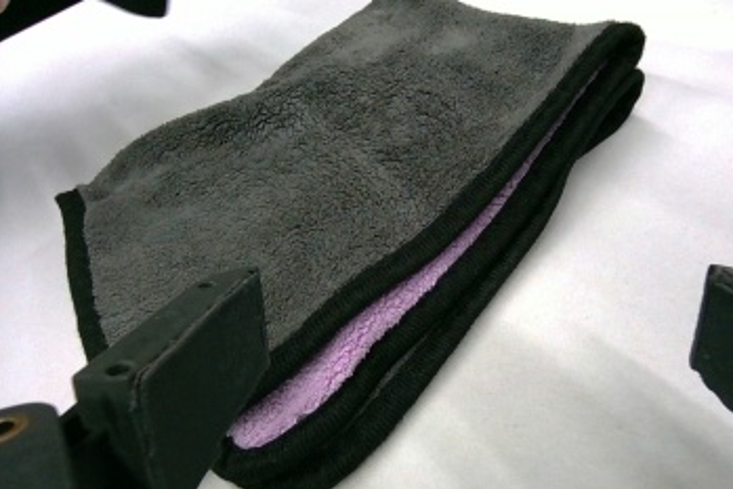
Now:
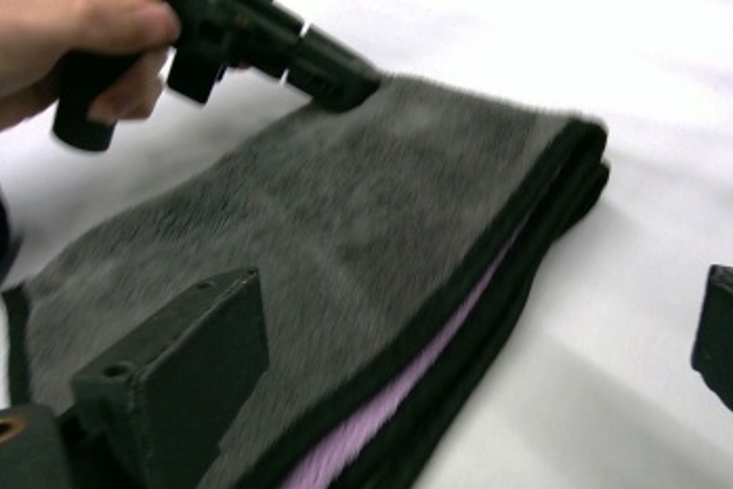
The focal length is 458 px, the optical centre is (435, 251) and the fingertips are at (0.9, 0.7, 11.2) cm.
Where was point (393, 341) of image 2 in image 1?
[433, 226]
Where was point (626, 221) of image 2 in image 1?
[659, 130]
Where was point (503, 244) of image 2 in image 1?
[539, 140]
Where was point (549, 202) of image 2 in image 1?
[585, 102]
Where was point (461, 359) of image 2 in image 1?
[498, 246]
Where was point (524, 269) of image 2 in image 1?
[560, 164]
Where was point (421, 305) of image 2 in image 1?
[459, 194]
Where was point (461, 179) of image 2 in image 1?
[498, 87]
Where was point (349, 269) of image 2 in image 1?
[389, 168]
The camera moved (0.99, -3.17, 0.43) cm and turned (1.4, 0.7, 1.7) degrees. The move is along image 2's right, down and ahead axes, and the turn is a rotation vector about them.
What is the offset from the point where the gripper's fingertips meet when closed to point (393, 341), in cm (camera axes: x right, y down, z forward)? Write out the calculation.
In image 1: (433, 226)
Lens distortion: small
Without the rotation = (433, 226) rotated by (-1.4, -0.7, -1.7) degrees = (427, 237)
Parallax in y = 237 - 341 = -104 px
Pixels from centre = 237 - 251 = -14 px
Depth = (focal length * move down - pixels from centre * move ahead) / parallax = (458 * (-3.17) - (-14) * 0.43) / (-104) = (-1451.86 - (-6.02)) / (-104) = -1445.84 / (-104) = 13.9 cm
Right of the camera = (x - centre x) * depth / focal length = (393 - 435) * 13.9 / 458 = -1.3 cm
Down from the camera = (y - centre y) * depth / focal length = (341 - 251) * 13.9 / 458 = 2.7 cm
From the fingertips = (right, down, depth) - fingertips = (-1.3, 2.7, 13.9) - (0.9, 0.7, 11.2) = (-2.2, 2.0, 2.7) cm
Would the fingertips close on that exact spot? no
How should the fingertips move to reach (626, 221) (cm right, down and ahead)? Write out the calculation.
In image 1: (659, 130)
Lens distortion: small
Without the rotation = (659, 130) rotated by (-1.4, -0.7, -1.7) degrees = (647, 136)
Parallax in y = 136 - 221 = -85 px
Pixels from centre = 136 - 251 = -115 px
Depth = (focal length * move down - pixels from centre * move ahead) / parallax = (458 * (-3.17) - (-115) * 0.43) / (-85) = (-1451.86 - (-49.45)) / (-85) = -1402.41 / (-85) = 16.5 cm
Right of the camera = (x - centre x) * depth / focal length = (626 - 435) * 16.5 / 458 = 6.9 cm
Down from the camera = (y - centre y) * depth / focal length = (221 - 251) * 16.5 / 458 = -1.1 cm
From the fingertips = (right, down, depth) - fingertips = (6.9, -1.1, 16.5) - (0.9, 0.7, 11.2) = (6.0, -1.8, 5.3) cm
Would the fingertips close on that exact spot? no
